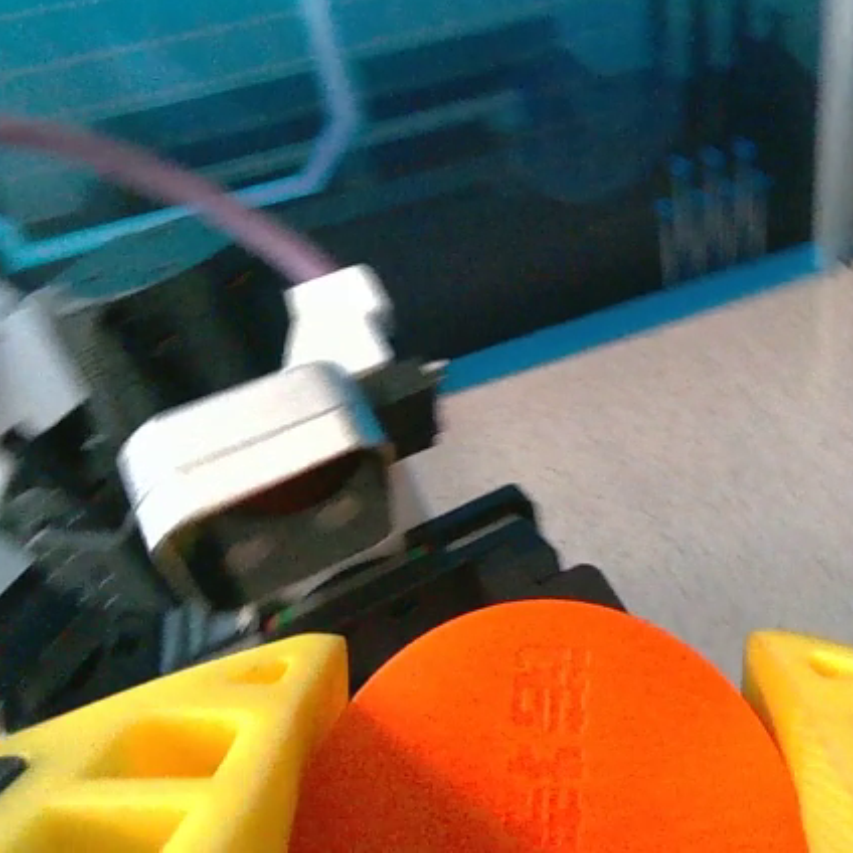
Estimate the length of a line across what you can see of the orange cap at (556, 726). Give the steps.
Actual span ≈ 3.8 cm
Edge pixels: (336, 726), (761, 726)
Span in pixels = 761 - 336 = 425 px
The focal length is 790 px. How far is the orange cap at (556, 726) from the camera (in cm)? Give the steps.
Depth = focal length · actual span / span in pixels = 790 · 3.8 / 425 = 7.1 cm
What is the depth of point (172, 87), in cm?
60.0
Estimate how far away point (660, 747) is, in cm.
7.2
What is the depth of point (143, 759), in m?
0.066
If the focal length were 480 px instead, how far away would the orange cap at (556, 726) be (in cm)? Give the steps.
Depth = focal length · actual span / span in pixels = 480 · 3.8 / 425 = 4.3 cm
